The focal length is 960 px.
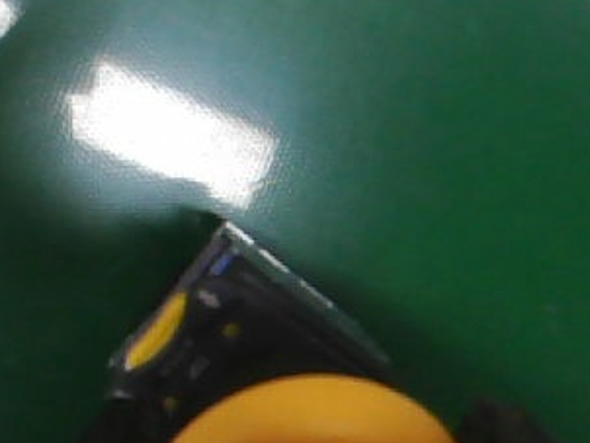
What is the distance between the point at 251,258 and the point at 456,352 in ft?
0.21

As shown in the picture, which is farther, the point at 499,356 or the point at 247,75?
the point at 499,356

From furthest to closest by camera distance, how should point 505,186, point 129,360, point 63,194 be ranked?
point 505,186 > point 63,194 > point 129,360

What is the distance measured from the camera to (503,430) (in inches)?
4.39

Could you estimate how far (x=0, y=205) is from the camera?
0.16 m

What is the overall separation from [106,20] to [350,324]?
6.6cm

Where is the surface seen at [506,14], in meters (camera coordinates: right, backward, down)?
(0.040, -0.181, -0.039)

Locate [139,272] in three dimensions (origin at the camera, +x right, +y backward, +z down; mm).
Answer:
(-28, -171, 9)

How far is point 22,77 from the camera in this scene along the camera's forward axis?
16.1 cm

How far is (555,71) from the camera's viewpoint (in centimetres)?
18.6

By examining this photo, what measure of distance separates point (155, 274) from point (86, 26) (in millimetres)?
44

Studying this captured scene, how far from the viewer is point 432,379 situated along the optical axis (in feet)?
0.62

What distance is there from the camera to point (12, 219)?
164mm

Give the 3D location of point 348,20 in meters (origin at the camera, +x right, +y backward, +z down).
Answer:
(0.010, -0.174, -0.036)

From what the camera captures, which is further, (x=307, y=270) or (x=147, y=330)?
(x=307, y=270)

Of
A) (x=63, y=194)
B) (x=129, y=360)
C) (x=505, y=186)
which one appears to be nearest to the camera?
(x=129, y=360)

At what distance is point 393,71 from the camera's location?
0.18 meters

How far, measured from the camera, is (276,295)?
5.63 inches

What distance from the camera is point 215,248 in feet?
0.47

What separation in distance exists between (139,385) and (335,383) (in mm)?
36

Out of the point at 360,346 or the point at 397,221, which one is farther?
the point at 397,221

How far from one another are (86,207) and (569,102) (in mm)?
94
